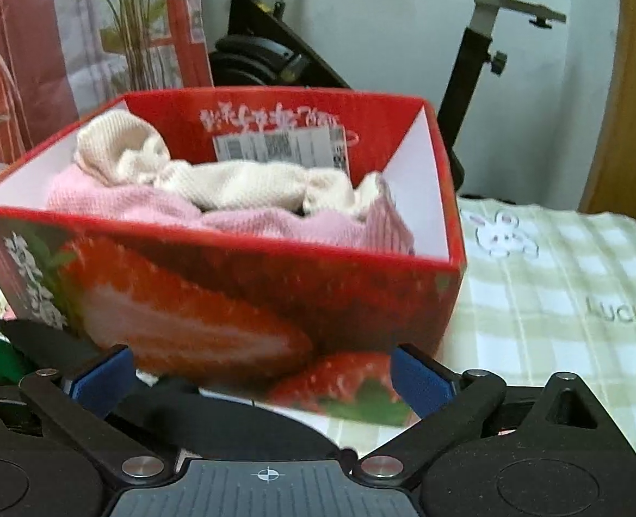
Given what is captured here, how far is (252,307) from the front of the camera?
0.186 meters

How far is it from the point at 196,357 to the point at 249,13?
3.194 ft

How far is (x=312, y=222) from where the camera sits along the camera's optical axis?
26.2 centimetres

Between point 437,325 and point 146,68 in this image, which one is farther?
point 146,68

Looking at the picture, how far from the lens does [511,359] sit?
269mm

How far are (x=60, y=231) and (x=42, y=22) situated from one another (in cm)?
61.1

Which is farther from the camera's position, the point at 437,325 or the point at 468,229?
the point at 468,229

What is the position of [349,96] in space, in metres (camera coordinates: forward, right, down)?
(0.336, 0.030, -0.141)

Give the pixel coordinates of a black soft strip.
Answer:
[227,422]

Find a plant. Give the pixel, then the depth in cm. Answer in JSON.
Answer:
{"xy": [129, 8], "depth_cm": 65.7}

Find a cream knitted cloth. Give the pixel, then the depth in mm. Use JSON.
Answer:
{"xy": [238, 185], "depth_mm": 311}

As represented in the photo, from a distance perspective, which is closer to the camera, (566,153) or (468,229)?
(468,229)

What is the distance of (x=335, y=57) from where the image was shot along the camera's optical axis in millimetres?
1167

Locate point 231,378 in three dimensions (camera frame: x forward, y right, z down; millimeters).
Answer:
(231, -50, 72)

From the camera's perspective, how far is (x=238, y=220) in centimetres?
27.3

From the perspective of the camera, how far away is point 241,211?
27.7cm

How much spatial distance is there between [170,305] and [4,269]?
0.481 ft

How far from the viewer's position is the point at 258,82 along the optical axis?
3.295 ft

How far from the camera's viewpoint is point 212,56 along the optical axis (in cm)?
101.1

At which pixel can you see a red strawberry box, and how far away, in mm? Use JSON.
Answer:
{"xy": [227, 302], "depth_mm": 187}

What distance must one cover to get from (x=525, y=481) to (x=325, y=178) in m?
0.282
